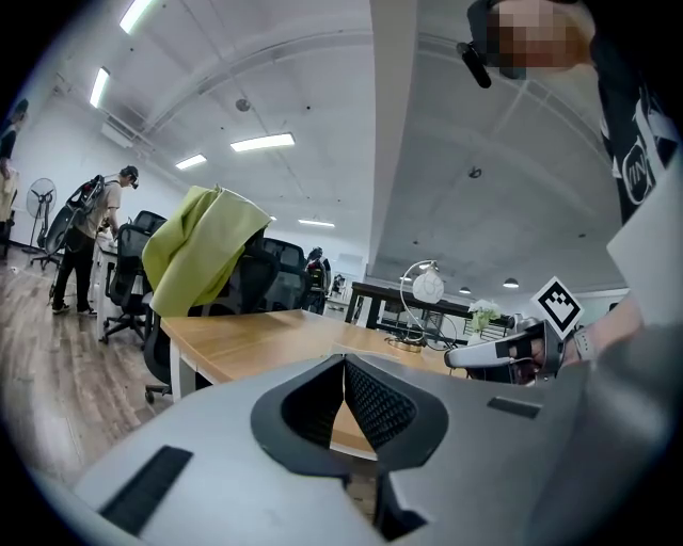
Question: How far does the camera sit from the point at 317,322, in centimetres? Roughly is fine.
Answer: It's roughly 78 cm from the lens.

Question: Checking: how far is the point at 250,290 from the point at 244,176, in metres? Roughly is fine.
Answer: About 4.96 m.

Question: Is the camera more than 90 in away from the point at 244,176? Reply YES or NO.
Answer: YES

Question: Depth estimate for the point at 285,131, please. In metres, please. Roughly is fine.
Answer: Close to 2.47 m.

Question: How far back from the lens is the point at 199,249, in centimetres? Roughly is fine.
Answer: Somewhere near 38 cm.

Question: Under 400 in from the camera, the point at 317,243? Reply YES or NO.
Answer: YES

